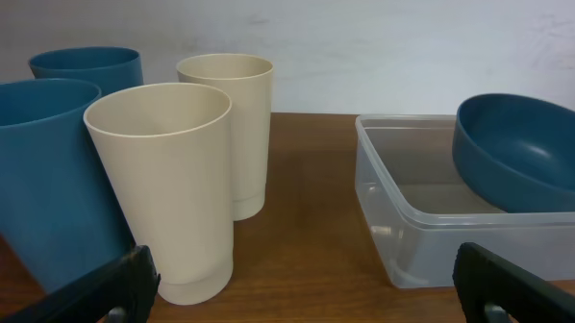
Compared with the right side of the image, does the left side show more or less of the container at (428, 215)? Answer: Less
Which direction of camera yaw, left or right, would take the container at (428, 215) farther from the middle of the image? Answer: Left
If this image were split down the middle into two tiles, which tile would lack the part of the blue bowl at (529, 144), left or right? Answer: Left
